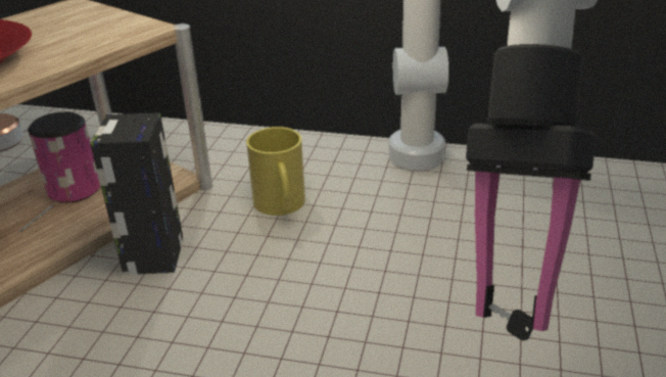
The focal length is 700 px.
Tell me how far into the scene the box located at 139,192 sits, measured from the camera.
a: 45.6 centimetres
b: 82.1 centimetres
b: 82.1 centimetres

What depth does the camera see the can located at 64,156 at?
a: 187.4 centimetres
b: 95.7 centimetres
b: 95.7 centimetres

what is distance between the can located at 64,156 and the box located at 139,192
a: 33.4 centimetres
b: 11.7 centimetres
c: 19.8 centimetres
c: 19.8 centimetres

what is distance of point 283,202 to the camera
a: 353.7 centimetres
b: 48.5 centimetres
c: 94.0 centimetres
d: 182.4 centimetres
c: 94.0 centimetres

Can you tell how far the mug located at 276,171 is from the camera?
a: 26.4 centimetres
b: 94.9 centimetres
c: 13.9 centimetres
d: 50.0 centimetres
b: 94.9 centimetres

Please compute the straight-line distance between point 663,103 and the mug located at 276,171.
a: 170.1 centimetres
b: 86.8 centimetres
b: 86.8 centimetres

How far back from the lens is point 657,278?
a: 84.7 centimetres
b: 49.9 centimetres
a: 84.7 centimetres

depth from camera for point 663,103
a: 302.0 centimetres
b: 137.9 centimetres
b: 137.9 centimetres

